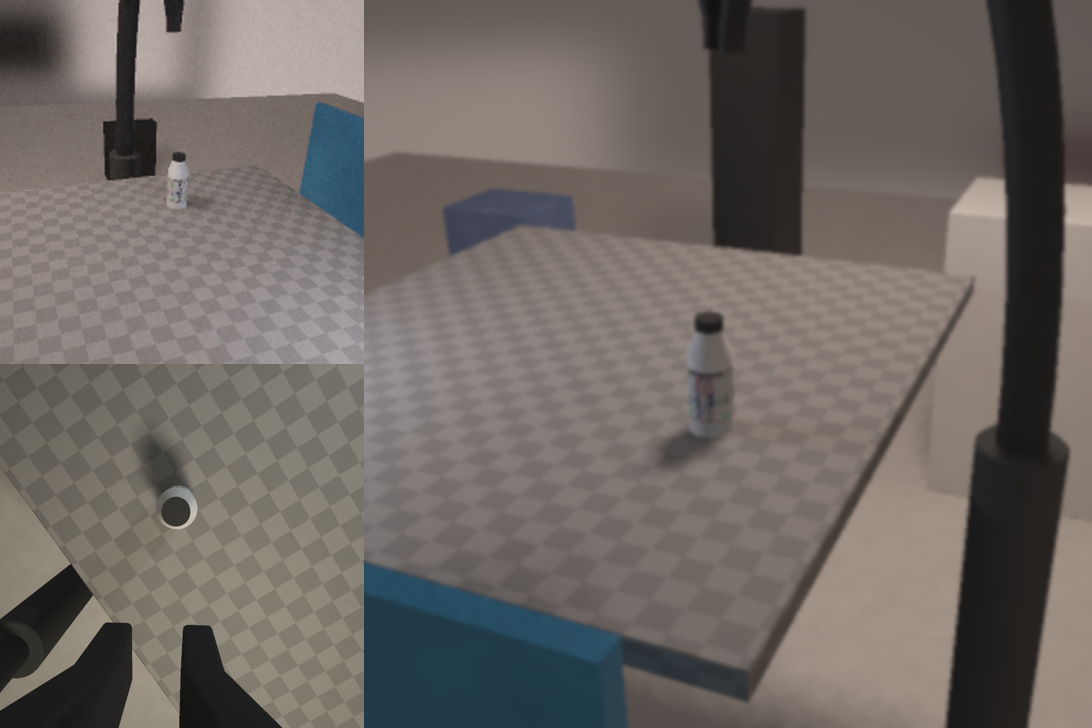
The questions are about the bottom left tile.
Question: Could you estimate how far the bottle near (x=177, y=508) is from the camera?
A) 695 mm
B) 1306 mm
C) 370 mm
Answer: C

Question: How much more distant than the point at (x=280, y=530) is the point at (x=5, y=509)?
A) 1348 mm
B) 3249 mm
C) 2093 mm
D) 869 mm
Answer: D

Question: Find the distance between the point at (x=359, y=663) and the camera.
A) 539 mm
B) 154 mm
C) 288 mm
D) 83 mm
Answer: A

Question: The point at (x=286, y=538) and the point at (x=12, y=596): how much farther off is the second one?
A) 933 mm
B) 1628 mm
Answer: A

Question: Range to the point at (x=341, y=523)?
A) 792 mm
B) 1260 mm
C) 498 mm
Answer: C

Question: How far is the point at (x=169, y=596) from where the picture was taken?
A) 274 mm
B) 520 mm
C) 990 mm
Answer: B

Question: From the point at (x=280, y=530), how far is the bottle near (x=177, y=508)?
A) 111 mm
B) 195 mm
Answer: B

